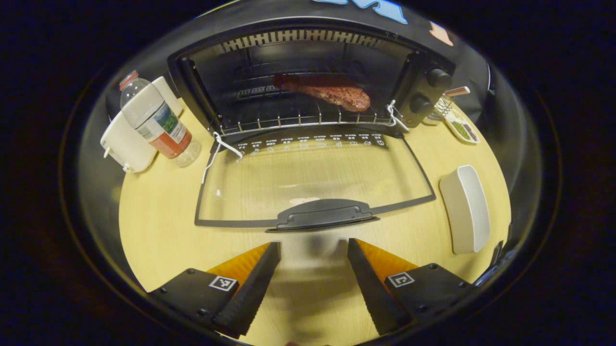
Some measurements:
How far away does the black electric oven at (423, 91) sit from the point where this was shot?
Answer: 0.137 metres
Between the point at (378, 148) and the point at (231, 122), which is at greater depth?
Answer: The point at (378, 148)
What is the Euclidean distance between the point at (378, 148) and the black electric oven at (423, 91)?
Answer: 0.130 metres
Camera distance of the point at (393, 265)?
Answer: 0.082 metres
